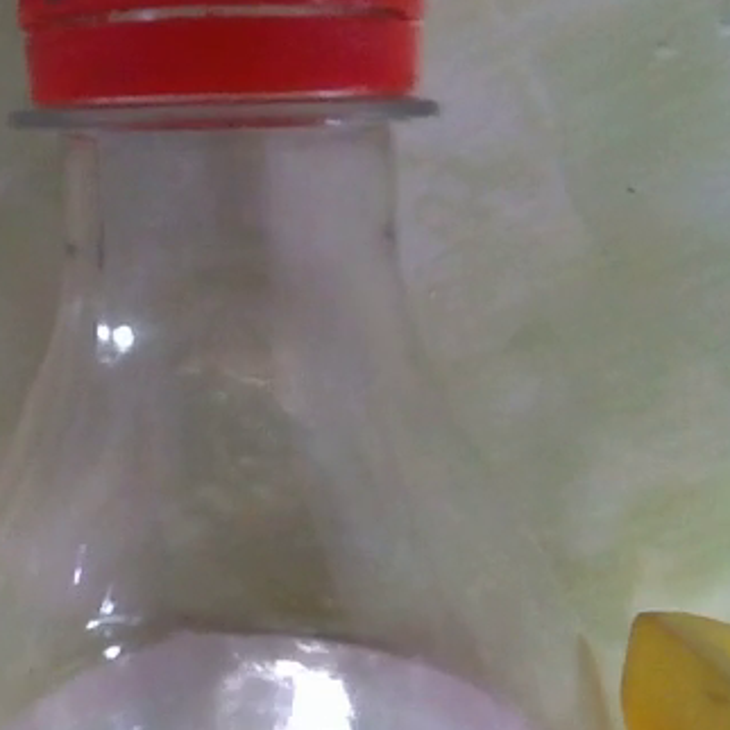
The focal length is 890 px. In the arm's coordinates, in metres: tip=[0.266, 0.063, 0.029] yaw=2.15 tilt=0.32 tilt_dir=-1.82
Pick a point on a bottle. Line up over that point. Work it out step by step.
Bottle: at (223, 524)
Where the gripper would land: (289, 660)
Error right in the image ≈ -0.009 m
Error up in the image ≈ 0.012 m
Image right, in the arm's axes = (cos(yaw), sin(yaw)) = (cos(2.15), sin(2.15)) = (-0.547, 0.837)
Image up, in the arm's axes = (-sin(yaw), cos(yaw)) = (-0.837, -0.547)
Move = error right × image right + error up × image up = -0.009 × (-0.547, 0.837) + 0.012 × (-0.837, -0.547) = (-0.005, -0.014) m
New position = tip + move = (0.266, 0.063) + (-0.005, -0.014) = (0.261, 0.049) m
Distance to move = √((-0.005)² + (-0.014)²) = 0.015 m
Lined up already (within 0.02 m)? 0.015 < 0.02, so yes
